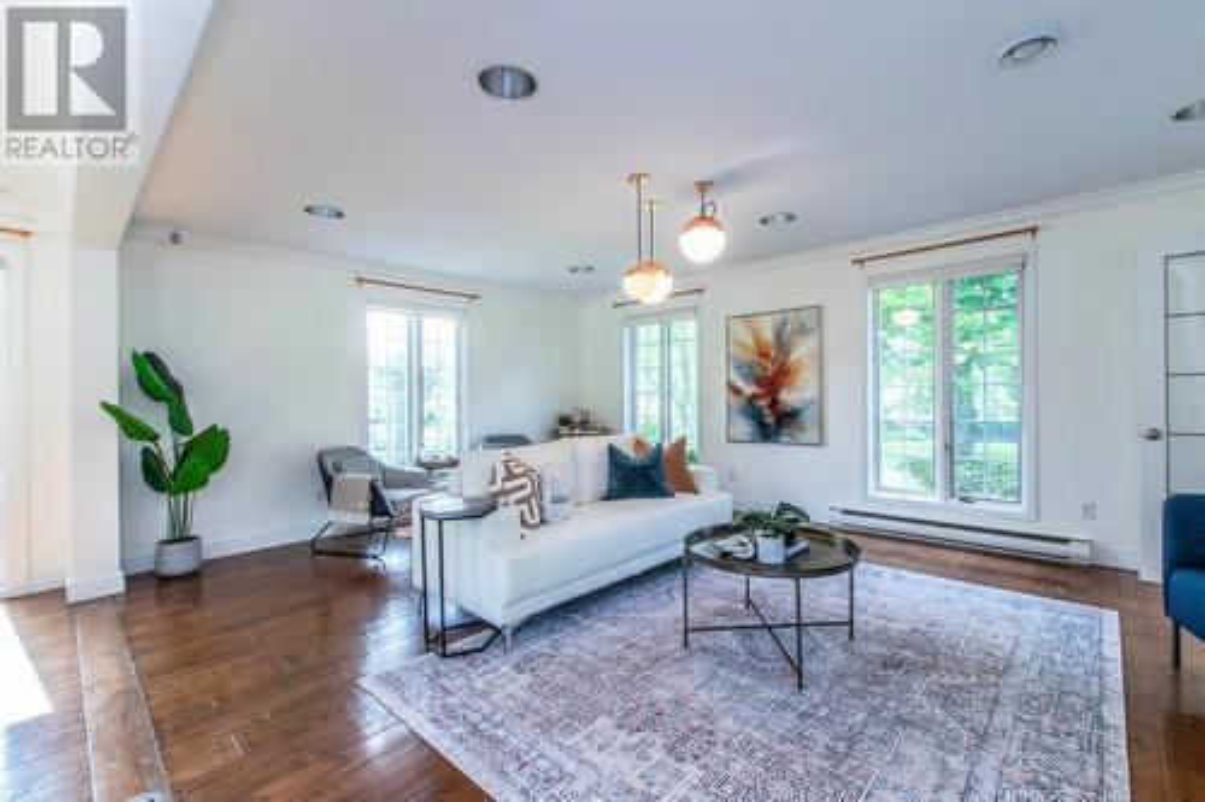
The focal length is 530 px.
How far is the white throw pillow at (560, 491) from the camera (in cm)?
325.4
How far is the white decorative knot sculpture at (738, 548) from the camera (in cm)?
260.7
